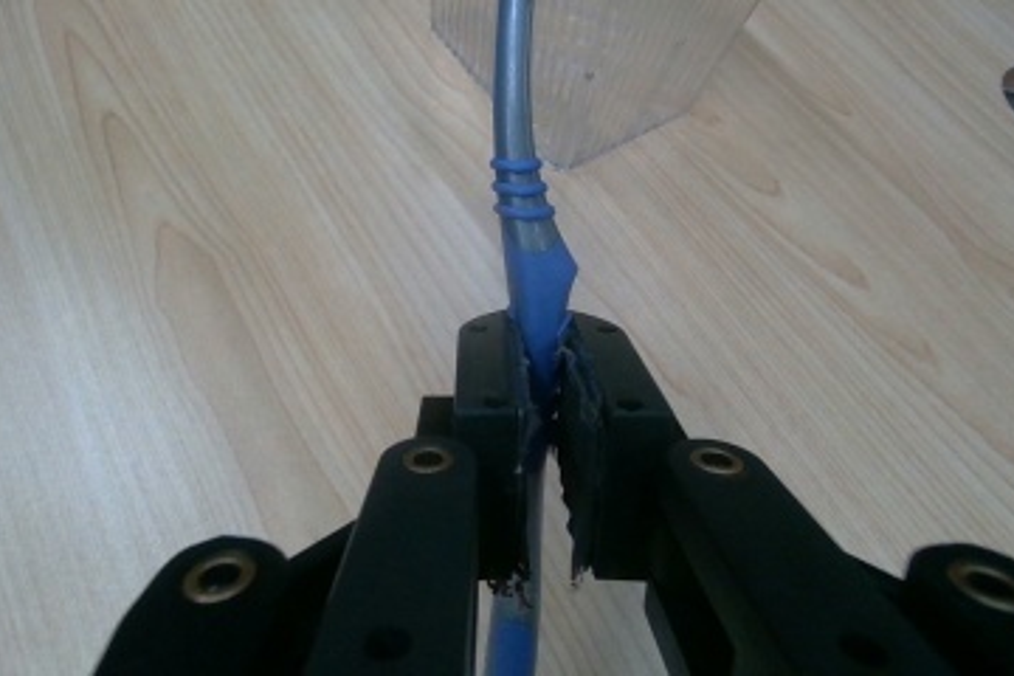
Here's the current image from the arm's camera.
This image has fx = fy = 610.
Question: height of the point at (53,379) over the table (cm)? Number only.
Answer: 0.0

